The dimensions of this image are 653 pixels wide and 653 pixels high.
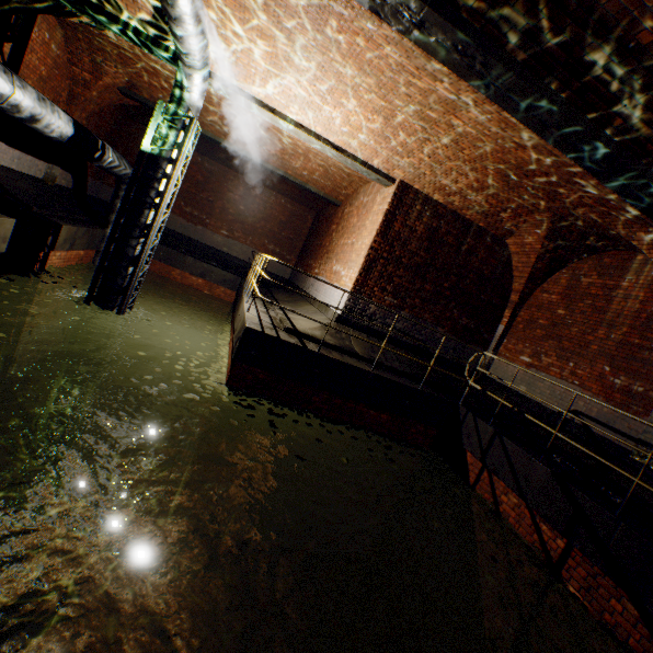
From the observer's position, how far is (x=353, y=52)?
5.39 metres

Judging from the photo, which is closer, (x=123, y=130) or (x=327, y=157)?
(x=327, y=157)

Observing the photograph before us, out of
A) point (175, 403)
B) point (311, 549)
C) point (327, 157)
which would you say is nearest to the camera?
point (311, 549)

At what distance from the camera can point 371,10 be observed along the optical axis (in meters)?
3.87

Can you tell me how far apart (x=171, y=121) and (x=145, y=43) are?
159cm

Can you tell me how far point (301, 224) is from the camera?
18.2m

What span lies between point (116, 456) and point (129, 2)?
9.95m

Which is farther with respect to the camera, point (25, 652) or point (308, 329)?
point (308, 329)

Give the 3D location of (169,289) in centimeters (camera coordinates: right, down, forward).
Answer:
(-682, -160, 1533)

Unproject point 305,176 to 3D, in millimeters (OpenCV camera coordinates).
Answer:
(-764, -5460, 12701)

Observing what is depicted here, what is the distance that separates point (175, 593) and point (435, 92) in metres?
9.47

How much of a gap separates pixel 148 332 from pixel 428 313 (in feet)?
39.8

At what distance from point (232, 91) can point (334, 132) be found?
7.76 ft

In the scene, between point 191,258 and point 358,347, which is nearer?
point 358,347

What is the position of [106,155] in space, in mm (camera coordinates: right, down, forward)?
(-5295, -4145, 8481)

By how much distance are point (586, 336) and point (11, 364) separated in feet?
46.8

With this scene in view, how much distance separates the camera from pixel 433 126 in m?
6.47

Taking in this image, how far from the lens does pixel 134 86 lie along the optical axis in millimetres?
10953

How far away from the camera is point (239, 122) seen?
35.2 feet

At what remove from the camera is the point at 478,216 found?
919 centimetres

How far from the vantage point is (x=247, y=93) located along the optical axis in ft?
25.2

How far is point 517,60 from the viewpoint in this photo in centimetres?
386

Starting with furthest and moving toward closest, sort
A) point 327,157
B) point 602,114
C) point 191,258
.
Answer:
point 191,258
point 327,157
point 602,114
